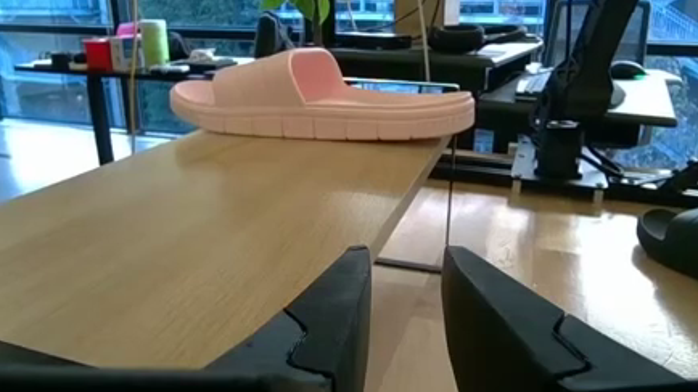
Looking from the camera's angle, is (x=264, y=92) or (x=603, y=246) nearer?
(x=264, y=92)

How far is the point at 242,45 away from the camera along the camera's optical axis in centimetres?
353.2

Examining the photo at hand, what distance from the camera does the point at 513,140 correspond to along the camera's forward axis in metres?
1.074

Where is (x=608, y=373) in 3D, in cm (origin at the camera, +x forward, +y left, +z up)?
(5.9, -3.0, -2.0)

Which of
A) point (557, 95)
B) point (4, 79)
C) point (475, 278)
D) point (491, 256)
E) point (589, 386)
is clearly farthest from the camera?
point (4, 79)

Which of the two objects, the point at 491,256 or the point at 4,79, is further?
the point at 4,79

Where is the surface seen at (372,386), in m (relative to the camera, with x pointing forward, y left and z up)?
(0.362, -0.016, -0.131)

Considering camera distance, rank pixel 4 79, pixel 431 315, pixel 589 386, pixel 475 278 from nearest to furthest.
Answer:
1. pixel 589 386
2. pixel 475 278
3. pixel 431 315
4. pixel 4 79

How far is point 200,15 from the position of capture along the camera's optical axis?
355.1 cm

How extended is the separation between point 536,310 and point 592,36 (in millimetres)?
644

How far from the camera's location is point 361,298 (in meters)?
0.081

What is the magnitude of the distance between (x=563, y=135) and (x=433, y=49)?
23.33 inches

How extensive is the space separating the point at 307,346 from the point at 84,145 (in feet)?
15.086

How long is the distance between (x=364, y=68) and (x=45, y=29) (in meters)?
3.818

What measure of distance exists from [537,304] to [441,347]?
1.126ft

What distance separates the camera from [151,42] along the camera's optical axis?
2.720 metres

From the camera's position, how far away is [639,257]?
1.795 feet

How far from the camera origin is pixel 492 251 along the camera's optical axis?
56.0 centimetres

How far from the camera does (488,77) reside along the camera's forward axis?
3.768ft

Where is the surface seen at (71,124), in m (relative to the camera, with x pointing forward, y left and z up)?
(4.305, 2.286, 0.591)

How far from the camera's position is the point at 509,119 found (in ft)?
3.474

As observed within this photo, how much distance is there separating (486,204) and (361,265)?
62.6 centimetres

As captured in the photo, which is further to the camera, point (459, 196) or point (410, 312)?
point (459, 196)
